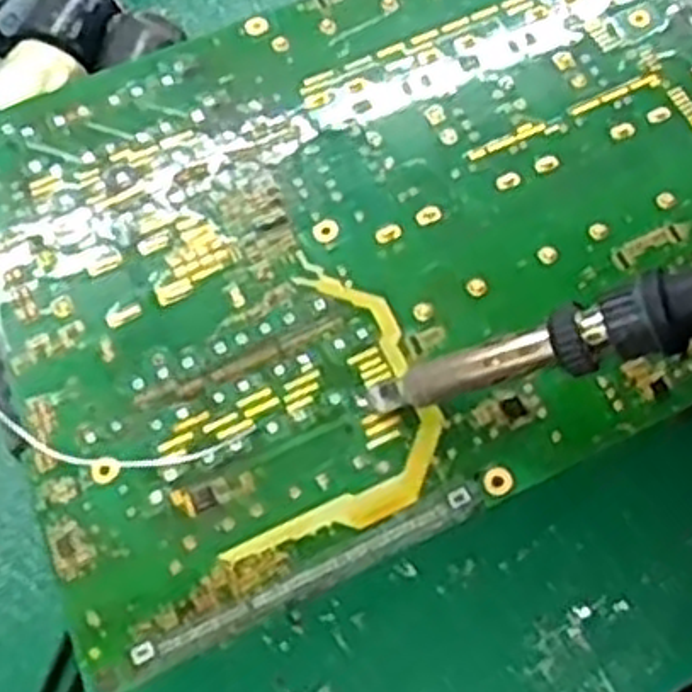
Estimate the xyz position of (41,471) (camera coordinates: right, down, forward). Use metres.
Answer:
(-0.082, 0.033, 0.310)

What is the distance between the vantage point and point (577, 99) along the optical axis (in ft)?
1.13

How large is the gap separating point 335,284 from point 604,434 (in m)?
0.09

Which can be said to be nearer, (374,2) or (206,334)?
(206,334)

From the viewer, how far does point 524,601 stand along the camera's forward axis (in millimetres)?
317

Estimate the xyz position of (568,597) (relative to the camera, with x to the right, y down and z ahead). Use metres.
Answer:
(0.065, 0.073, 0.316)

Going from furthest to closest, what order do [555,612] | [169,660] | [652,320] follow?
[555,612] > [169,660] > [652,320]

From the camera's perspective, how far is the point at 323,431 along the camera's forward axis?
305mm

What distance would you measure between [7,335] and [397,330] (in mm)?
115

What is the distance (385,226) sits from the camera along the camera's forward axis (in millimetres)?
331

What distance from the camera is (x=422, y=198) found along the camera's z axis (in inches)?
13.15

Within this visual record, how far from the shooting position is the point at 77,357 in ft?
1.07

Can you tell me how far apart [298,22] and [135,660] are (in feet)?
0.70

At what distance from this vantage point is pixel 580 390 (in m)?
0.30

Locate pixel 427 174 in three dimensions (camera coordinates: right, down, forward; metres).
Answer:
(0.026, -0.055, 0.337)

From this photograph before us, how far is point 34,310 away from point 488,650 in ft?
0.55

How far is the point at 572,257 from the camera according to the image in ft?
1.04

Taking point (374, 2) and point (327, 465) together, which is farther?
point (374, 2)

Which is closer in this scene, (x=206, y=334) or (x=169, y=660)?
(x=169, y=660)

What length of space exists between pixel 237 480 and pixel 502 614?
0.09 meters

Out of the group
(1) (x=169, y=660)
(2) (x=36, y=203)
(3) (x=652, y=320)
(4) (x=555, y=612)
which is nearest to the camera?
(3) (x=652, y=320)

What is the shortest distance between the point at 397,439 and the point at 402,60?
0.14 m

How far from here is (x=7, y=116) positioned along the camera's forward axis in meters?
0.37
